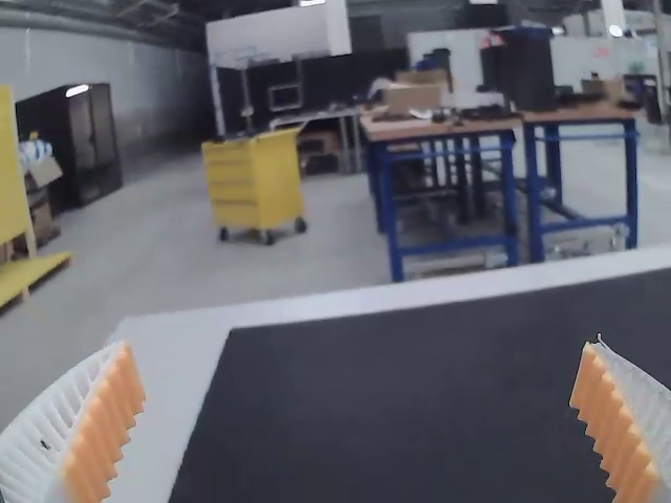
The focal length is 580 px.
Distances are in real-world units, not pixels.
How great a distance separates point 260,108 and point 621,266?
7.70 metres

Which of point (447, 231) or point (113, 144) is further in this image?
point (113, 144)

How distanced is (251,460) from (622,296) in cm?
67.1

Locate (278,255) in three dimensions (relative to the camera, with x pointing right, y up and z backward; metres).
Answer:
(-0.634, 0.052, -4.389)

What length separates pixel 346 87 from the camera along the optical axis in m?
7.95

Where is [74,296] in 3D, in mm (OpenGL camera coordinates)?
(-2190, -260, -3919)

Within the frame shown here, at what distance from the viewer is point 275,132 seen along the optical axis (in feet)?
15.28

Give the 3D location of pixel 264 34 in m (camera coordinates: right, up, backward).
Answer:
(-1.445, 3.403, -7.937)

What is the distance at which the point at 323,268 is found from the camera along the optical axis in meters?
3.92

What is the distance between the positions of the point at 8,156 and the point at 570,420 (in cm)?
565.6

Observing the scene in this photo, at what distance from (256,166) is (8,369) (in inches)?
102.72

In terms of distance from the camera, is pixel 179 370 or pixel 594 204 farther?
pixel 594 204

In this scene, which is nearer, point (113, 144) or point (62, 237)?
point (62, 237)

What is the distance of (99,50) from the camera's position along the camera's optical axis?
7326 millimetres

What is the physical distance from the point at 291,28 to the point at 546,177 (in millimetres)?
4908

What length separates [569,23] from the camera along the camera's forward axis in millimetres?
7562

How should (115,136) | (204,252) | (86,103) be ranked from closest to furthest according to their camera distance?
1. (204,252)
2. (86,103)
3. (115,136)

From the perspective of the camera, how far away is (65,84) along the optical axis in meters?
6.54

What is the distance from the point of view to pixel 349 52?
25.671 ft

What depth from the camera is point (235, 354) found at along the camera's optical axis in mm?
879

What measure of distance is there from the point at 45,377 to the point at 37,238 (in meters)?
3.88

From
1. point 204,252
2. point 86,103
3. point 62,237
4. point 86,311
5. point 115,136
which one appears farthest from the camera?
point 115,136

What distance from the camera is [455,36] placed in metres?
7.01
